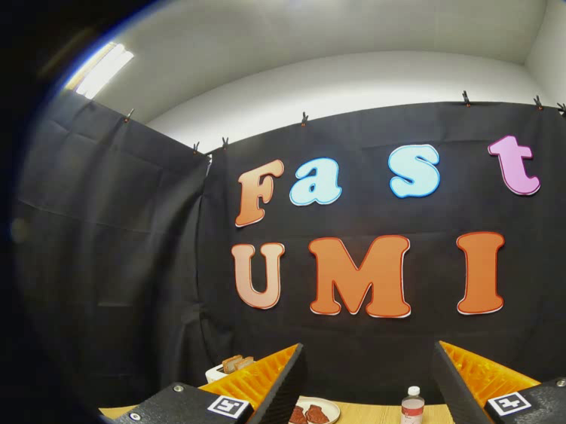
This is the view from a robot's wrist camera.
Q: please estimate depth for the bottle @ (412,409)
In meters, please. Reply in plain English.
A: Roughly 0.32 meters from the viewpoint.
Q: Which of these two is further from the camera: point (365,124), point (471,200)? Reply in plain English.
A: Point (365,124), by depth.
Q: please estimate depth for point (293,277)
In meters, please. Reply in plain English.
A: About 0.87 meters.
